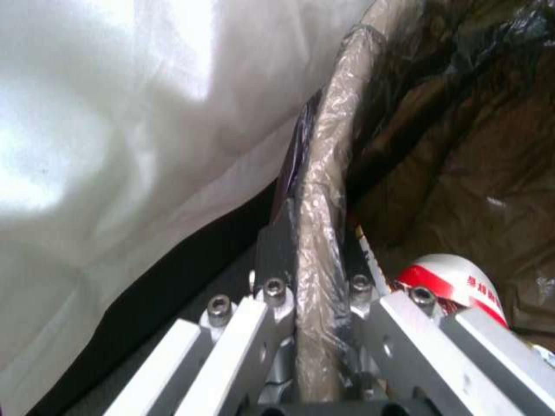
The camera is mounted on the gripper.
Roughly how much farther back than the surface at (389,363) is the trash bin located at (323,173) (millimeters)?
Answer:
roughly 26 mm
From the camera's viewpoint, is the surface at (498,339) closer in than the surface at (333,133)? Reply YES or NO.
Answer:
YES
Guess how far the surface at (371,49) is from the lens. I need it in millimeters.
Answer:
roughly 127 mm
